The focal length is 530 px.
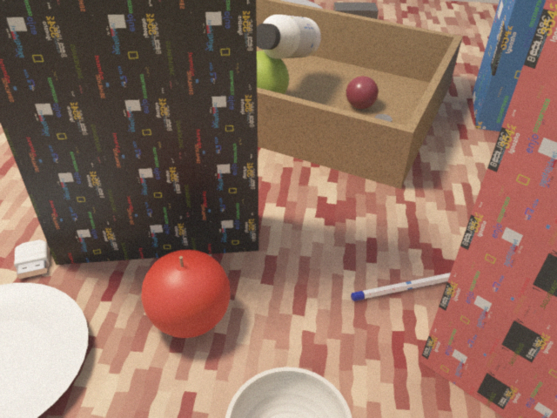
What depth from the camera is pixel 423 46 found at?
2.444ft

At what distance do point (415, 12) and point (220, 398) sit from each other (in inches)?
31.88

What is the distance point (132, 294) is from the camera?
480mm

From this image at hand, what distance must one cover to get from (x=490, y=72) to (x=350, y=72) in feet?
0.686

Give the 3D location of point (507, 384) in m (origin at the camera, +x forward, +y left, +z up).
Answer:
(0.378, -0.163, -0.124)

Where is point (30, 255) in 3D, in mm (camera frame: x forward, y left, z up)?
(496, 230, -43)

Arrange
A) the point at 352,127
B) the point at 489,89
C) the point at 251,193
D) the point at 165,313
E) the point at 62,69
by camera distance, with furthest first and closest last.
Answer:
1. the point at 489,89
2. the point at 352,127
3. the point at 251,193
4. the point at 165,313
5. the point at 62,69

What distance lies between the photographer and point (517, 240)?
312 mm

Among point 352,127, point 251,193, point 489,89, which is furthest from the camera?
point 489,89

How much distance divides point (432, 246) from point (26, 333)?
37.8 cm

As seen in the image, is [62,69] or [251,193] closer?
[62,69]

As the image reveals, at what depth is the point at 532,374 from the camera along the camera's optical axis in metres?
0.358

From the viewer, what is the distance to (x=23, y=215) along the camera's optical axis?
1.821 ft

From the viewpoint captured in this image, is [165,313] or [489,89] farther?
[489,89]

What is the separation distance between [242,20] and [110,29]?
90 mm

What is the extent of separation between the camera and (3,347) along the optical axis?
433 mm

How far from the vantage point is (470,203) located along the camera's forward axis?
581 mm

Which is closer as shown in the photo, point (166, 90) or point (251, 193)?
point (166, 90)

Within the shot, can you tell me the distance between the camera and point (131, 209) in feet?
1.538

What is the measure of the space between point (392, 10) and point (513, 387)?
774 mm

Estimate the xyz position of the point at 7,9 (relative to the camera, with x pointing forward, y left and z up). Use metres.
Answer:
(0.345, 0.175, 0.129)

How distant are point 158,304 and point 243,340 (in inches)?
3.21

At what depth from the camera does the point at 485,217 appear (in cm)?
31.9
